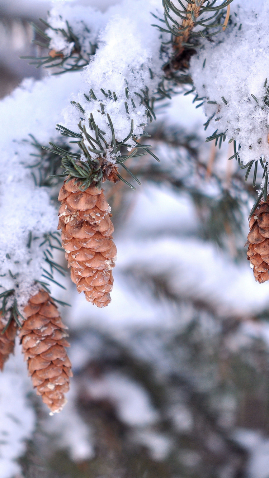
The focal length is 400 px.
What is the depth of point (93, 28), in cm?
21.7
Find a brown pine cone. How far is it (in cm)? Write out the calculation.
Pixel: (87, 240)
Edges: (73, 179), (100, 306)
Size in pixels = √((100 - 73)² + (306 - 179)²) = 130 px
True size ≈ 5.4 cm
Distance from the camera = focal length · true size / size in pixels = 400 · 5.4 / 130 = 16.6 cm
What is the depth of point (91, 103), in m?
0.175
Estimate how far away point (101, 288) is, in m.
0.169
